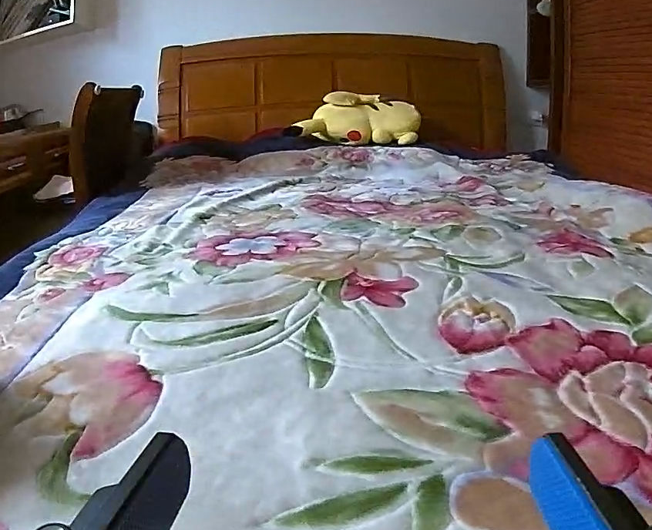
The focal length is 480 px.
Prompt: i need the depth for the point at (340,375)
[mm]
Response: About 365 mm from the camera.

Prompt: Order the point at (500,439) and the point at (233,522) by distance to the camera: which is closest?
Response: That would be the point at (233,522).

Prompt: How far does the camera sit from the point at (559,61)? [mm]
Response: Looks like 1473 mm.

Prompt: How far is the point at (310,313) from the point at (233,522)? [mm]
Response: Around 272 mm, point to point.

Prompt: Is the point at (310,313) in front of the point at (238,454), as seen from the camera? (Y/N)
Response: N

